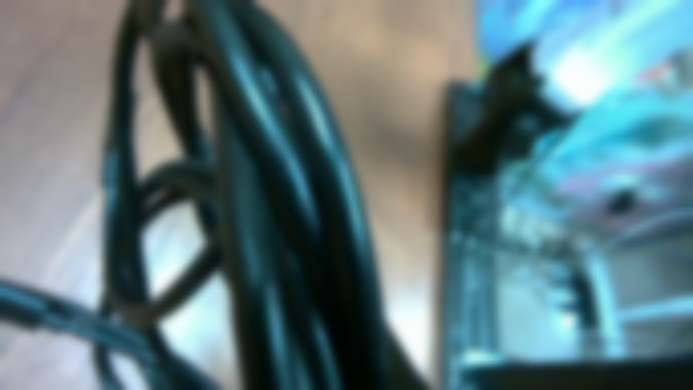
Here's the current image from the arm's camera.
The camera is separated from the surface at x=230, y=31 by 0.067 metres.
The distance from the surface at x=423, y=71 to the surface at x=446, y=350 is 0.394 metres.
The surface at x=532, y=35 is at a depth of 0.882 metres.
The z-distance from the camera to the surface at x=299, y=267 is 0.066 metres.
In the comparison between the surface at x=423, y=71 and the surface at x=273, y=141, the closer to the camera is the surface at x=273, y=141.
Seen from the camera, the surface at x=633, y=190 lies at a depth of 1.341 metres.
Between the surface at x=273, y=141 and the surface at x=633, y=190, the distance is 1.693 metres.
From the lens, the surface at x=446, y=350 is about 0.348 metres away.
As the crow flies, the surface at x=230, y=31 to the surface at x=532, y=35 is 1.021 metres.
